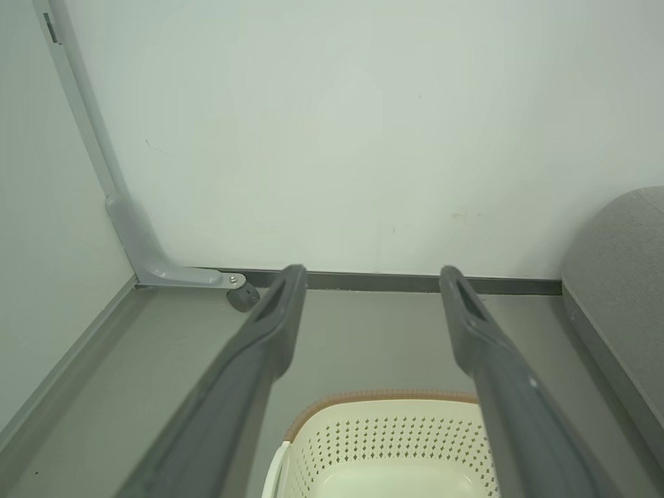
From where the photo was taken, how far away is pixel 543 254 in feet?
2.304

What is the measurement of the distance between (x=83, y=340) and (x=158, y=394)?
15.0cm

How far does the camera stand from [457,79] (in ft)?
1.717

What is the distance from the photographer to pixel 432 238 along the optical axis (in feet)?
2.279

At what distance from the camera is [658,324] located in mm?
427

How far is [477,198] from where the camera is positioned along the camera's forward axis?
2.089 feet

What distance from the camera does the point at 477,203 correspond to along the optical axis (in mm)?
642

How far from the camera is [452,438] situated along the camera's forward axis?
0.453 meters

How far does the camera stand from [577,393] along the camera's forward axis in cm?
56.4

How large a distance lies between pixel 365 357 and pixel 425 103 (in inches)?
18.37

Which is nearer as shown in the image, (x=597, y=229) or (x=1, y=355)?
(x=1, y=355)

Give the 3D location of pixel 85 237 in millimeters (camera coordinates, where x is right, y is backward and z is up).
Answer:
(-400, -586, 18)

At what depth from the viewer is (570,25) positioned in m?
0.464

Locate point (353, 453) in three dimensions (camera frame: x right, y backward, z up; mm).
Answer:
(31, -474, -297)

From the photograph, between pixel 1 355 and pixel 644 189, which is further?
pixel 644 189

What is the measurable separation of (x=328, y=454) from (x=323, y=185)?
0.446 m

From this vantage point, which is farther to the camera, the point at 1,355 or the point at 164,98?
the point at 164,98

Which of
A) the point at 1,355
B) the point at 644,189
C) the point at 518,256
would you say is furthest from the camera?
the point at 518,256

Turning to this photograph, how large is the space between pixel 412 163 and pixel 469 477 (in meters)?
0.522

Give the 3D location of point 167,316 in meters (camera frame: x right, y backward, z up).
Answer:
(-0.333, -0.718, -0.138)

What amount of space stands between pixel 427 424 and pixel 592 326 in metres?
0.374

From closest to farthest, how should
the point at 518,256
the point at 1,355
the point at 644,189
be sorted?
the point at 1,355
the point at 644,189
the point at 518,256

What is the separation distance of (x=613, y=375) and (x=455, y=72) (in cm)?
57.7
